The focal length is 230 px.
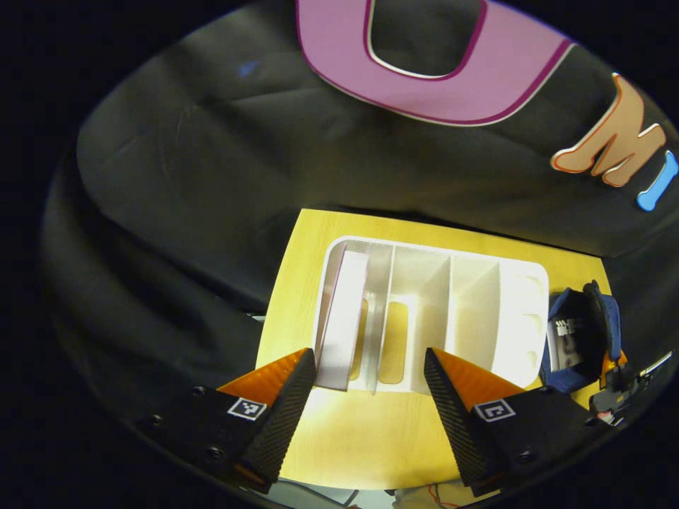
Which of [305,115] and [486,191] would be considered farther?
[486,191]

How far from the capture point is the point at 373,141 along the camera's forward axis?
0.938 feet

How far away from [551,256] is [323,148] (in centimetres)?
70.8

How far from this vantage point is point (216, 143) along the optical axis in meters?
0.260

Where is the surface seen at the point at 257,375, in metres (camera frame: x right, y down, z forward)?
(-0.047, 0.073, 0.101)

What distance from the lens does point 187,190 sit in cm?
30.8

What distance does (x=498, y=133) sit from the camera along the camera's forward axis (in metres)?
0.207

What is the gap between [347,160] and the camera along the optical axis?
33.5cm

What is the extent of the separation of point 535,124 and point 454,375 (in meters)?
0.344

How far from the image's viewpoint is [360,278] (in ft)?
0.670

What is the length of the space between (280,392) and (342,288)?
0.126 m

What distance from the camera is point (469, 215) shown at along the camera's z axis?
445 millimetres

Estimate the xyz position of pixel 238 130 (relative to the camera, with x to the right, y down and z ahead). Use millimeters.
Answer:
(-154, -200, 258)

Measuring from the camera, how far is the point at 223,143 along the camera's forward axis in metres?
0.266

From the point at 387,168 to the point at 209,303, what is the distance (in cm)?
54.1

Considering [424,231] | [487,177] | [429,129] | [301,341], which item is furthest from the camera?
[424,231]
